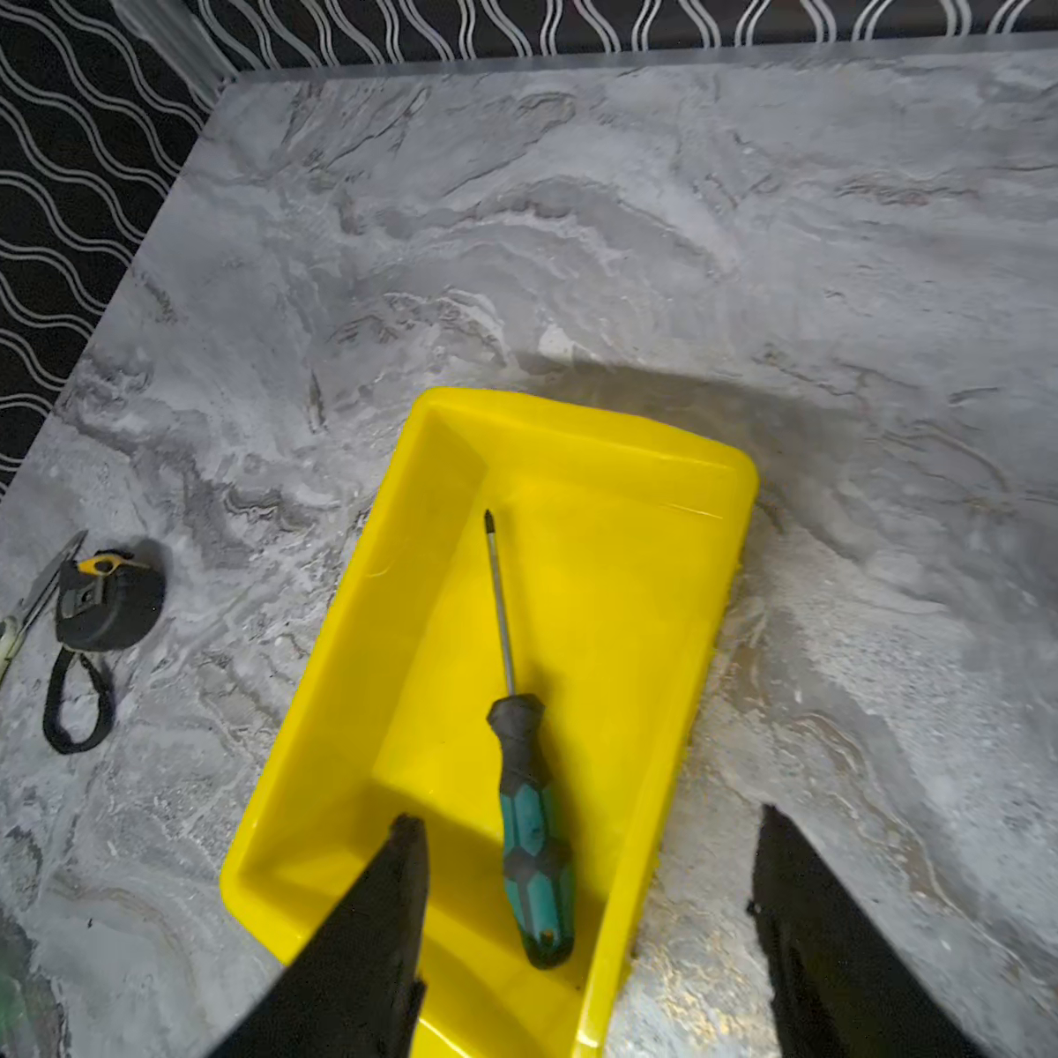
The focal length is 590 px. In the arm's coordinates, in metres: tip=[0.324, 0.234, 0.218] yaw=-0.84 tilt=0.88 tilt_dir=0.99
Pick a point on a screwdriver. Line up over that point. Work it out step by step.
Screwdriver: at (538, 843)
Where the gripper would land: (725, 791)
Gap right in the picture ≈ -0.078 m
Gap up in the picture ≈ -0.017 m
Picture right, in the arm's axes = (cos(yaw), sin(yaw)) = (cos(-0.84), sin(-0.84)) = (0.667, -0.745)
Picture up, in the arm's axes = (-sin(yaw), cos(yaw)) = (0.745, 0.667)
Move = gap right * picture right + gap up * picture up = -0.078 * (0.667, -0.745) + (-0.017) * (0.745, 0.667) = (-0.065, 0.047) m
New position = tip + move = (0.324, 0.234) + (-0.065, 0.047) = (0.259, 0.281) m
Length of the move = sqrt((-0.065)^2 + 0.047^2) = 0.080 m
Already lined up (within 0.02 m)? 0.080 >= 0.02, so no
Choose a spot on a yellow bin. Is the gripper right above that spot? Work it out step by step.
Yellow bin: at (620, 501)
Where the gripper would land: (725, 791)
Gap right in the picture ≈ -0.045 m
Gap up in the picture ≈ 0.140 m
Picture right, in the arm's axes = (cos(yaw), sin(yaw)) = (cos(-0.84), sin(-0.84)) = (0.667, -0.745)
Picture up, in the arm's axes = (-sin(yaw), cos(yaw)) = (0.745, 0.667)
Move = gap right * picture right + gap up * picture up = -0.045 * (0.667, -0.745) + 0.140 * (0.745, 0.667) = (0.074, 0.127) m
New position = tip + move = (0.324, 0.234) + (0.074, 0.127) = (0.398, 0.361) m
Length of the move = sqrt(0.074^2 + 0.127^2) = 0.147 m
Lined up (within 0.02 m)? 0.147 >= 0.02, so no
